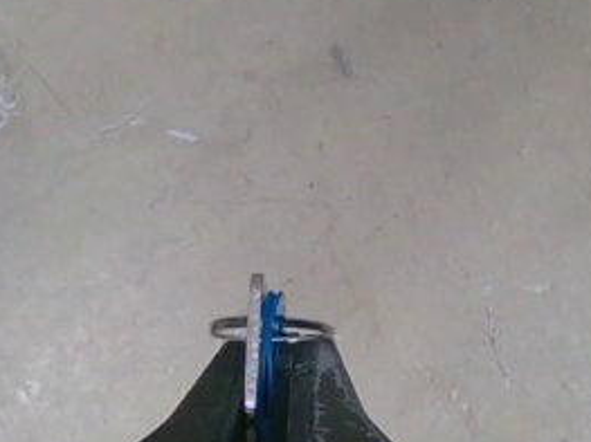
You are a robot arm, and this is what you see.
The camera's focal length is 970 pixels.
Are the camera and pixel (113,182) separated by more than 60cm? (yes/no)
No
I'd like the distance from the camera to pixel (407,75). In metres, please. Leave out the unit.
0.299
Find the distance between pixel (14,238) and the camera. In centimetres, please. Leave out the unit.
29.4
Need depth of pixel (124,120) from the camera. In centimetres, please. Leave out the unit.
29.4
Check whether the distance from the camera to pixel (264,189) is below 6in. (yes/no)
No
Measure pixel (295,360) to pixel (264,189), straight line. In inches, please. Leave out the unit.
6.5
